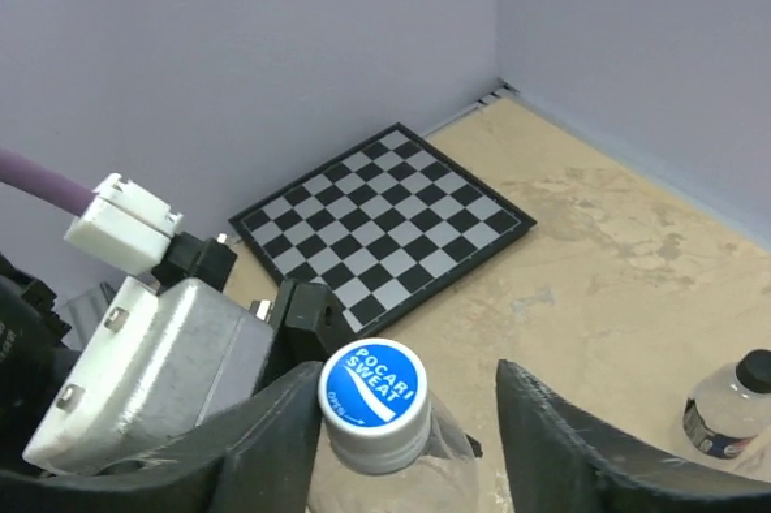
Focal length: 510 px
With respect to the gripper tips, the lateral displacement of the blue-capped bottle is 1.4 cm to the left.
